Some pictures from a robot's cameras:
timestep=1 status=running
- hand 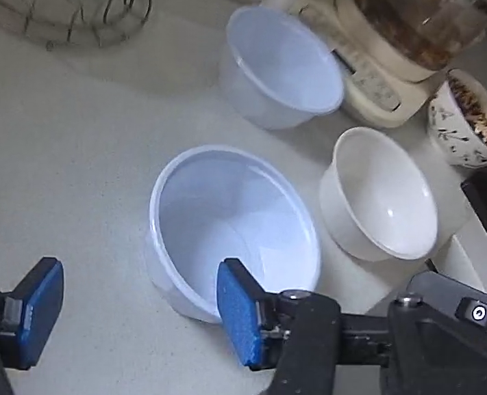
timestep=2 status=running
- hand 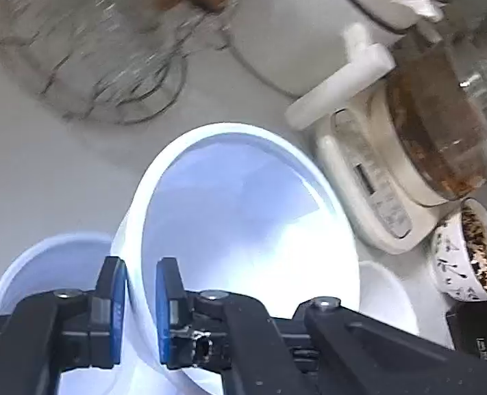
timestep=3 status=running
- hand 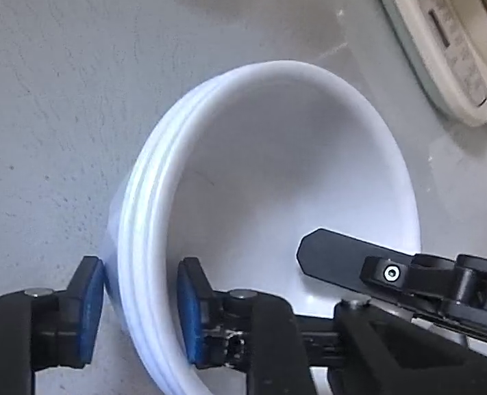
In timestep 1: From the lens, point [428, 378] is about 2.9 in away.
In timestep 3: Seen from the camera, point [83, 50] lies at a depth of 8.5 in.
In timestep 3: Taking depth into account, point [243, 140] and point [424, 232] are 8.6 in apart.
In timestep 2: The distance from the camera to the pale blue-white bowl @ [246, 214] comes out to 8.6 in.
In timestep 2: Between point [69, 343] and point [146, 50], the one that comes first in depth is point [69, 343].
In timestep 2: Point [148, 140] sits 15.1 in from the camera.
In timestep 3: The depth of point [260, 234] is 8.3 in.
